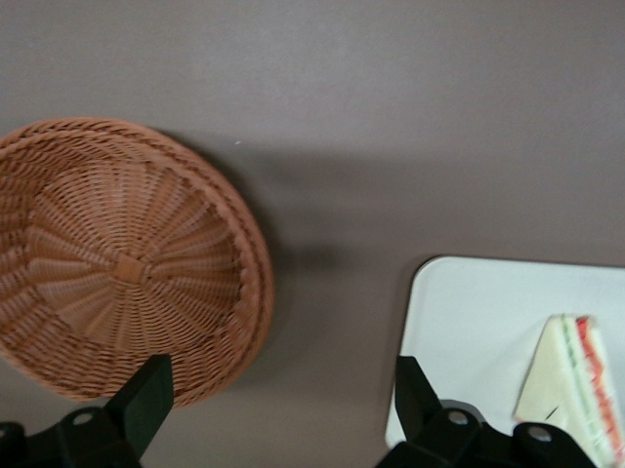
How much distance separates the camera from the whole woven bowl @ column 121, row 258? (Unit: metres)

It's about 0.375 m away.

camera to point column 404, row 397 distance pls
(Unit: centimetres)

Looks like 13.0 cm.

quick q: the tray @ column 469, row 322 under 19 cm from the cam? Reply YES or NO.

NO

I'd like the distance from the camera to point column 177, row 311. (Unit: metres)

Close to 0.395 m.

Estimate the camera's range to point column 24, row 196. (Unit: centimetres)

35.0 cm, roughly.

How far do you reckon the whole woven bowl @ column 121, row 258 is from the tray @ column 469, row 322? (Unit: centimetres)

That's roughly 37.2 cm.

